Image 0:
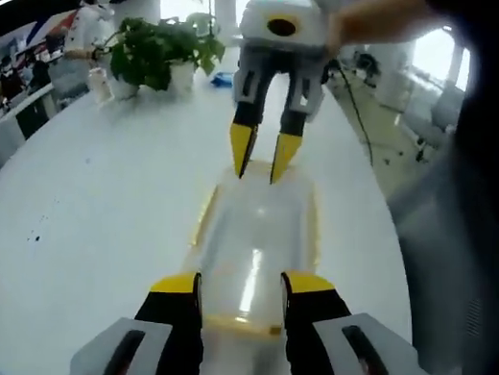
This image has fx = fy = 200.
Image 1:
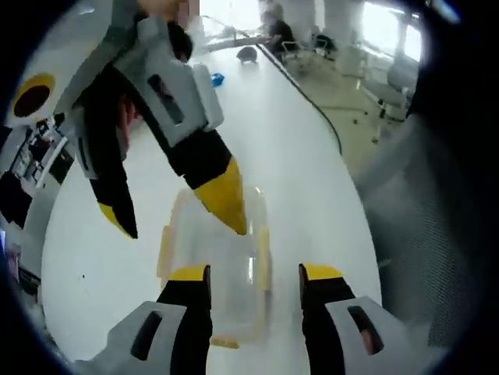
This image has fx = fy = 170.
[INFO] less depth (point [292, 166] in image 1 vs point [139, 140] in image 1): point [292, 166] in image 1
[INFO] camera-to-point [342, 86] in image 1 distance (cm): 194.5
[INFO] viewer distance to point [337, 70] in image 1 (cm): 235.8
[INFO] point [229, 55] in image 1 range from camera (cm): 91.2
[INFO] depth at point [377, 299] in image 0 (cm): 19.1
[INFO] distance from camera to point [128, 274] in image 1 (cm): 20.0
